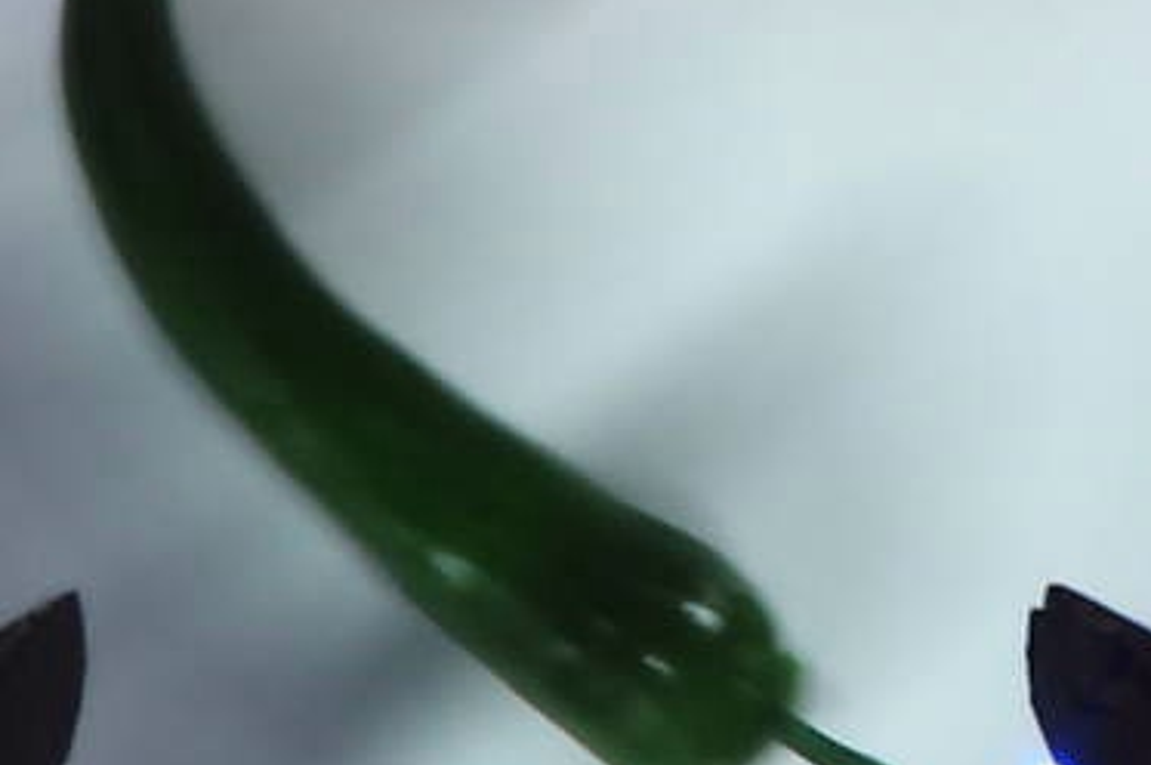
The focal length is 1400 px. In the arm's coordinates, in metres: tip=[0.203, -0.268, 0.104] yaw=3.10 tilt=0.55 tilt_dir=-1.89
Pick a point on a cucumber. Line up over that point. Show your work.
Cucumber: at (390, 417)
Where the gripper would land: (494, 626)
Gap right in the image ~ -0.014 m
Gap up in the image ~ 0.027 m
Image right, in the arm's axes = (cos(yaw), sin(yaw)) = (cos(3.10), sin(3.10)) = (-0.999, 0.042)
Image up, in the arm's axes = (-sin(yaw), cos(yaw)) = (-0.042, -0.999)
Move = gap right * image right + gap up * image up = -0.014 * (-0.999, 0.042) + 0.027 * (-0.042, -0.999) = (0.013, -0.028) m
Goal = tip + move = (0.203, -0.268) + (0.013, -0.028) = (0.216, -0.296) m
Length of the move = sqrt(0.013**2 + (-0.028)**2) = 0.031 m
Lined up to begin with (within 0.02 m)? 0.031 >= 0.02, so no
